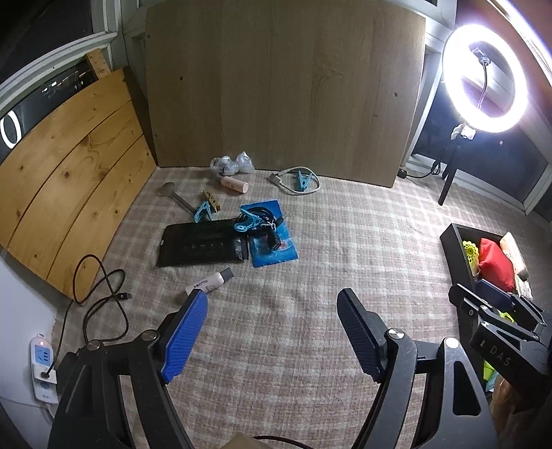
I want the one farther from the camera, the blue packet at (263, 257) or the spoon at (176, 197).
spoon
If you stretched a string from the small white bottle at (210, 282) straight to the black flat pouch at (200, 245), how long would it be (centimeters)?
6.3
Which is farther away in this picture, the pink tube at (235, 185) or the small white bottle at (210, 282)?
pink tube
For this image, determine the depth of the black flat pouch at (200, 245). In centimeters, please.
30.4
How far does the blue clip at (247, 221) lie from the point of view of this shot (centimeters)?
31.2
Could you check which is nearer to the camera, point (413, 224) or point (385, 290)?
point (385, 290)
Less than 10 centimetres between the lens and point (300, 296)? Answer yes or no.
no
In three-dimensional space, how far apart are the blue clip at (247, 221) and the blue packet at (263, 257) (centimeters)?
5.7
